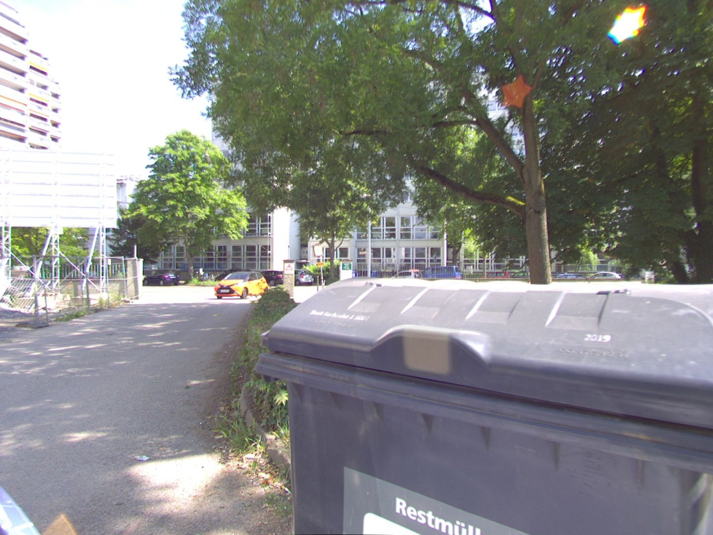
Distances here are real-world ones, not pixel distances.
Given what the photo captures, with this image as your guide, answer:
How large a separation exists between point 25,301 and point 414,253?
1656 inches

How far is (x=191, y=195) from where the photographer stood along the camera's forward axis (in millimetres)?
41808

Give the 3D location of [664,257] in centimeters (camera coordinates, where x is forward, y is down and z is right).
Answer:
(1296, -28, 873)

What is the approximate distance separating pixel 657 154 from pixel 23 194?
82.4ft

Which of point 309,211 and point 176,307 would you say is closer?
point 309,211

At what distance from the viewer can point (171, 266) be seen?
52.6 meters

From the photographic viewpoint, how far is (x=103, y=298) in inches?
678

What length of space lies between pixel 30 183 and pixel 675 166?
27538 mm

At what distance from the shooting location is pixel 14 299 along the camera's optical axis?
56.4ft

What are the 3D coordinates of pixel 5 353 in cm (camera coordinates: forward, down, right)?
(843, 163, -685)

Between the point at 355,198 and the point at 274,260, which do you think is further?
the point at 274,260

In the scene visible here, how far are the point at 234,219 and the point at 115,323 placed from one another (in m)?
28.1

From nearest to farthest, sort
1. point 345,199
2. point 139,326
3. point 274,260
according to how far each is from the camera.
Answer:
point 139,326 < point 345,199 < point 274,260

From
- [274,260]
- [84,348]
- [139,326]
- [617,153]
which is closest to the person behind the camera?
[84,348]

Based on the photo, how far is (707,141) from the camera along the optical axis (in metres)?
13.8

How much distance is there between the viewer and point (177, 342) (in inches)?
368

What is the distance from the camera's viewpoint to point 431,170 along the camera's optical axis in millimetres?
13026

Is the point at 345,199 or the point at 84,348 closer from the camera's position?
the point at 84,348

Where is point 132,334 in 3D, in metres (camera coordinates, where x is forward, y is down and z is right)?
(10.91, 1.63, -5.60)

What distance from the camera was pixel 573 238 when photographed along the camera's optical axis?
14.3 metres

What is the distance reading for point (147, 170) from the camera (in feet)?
127

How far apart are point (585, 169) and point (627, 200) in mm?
2207

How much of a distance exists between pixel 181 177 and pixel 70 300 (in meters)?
22.6
